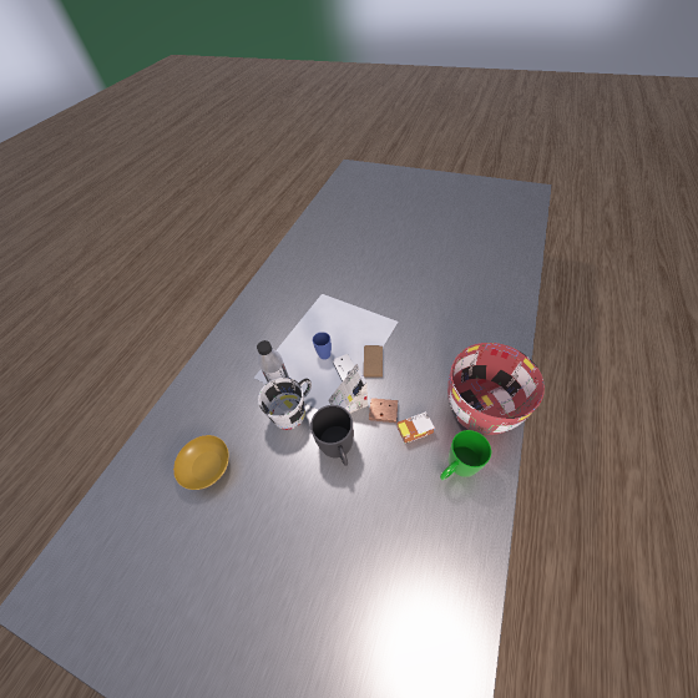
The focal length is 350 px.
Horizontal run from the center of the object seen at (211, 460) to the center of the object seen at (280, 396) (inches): 8
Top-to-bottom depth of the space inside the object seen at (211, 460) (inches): 1
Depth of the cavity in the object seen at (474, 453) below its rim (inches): 3
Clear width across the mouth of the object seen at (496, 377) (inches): 7
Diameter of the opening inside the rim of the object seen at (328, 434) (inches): 3
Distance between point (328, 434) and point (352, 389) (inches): 5
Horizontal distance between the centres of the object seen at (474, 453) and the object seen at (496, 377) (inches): 6
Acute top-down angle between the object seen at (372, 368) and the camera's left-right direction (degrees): 87
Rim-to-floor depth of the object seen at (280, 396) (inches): 3
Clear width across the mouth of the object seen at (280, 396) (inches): 4
